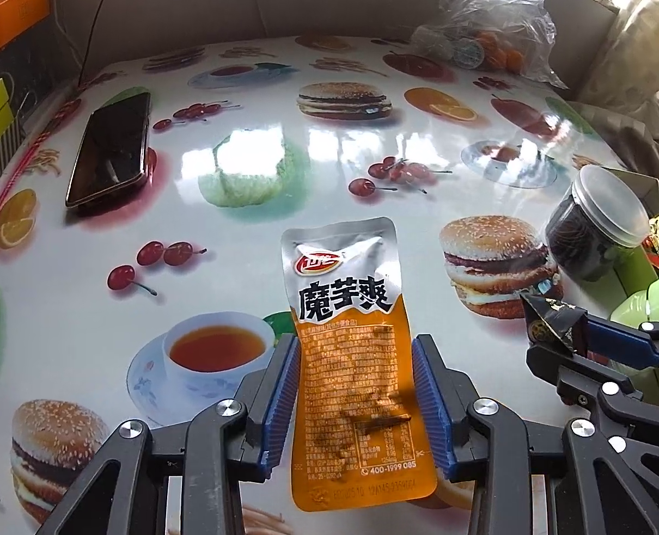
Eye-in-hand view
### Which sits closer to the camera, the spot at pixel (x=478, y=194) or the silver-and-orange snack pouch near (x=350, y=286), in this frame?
silver-and-orange snack pouch near (x=350, y=286)

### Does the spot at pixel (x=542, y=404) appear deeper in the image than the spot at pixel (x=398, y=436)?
yep

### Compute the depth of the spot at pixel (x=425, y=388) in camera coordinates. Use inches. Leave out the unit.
4

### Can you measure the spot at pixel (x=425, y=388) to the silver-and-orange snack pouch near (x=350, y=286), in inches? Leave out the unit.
2

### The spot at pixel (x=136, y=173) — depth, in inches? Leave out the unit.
9

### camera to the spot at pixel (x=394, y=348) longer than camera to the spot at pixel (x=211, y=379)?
nope

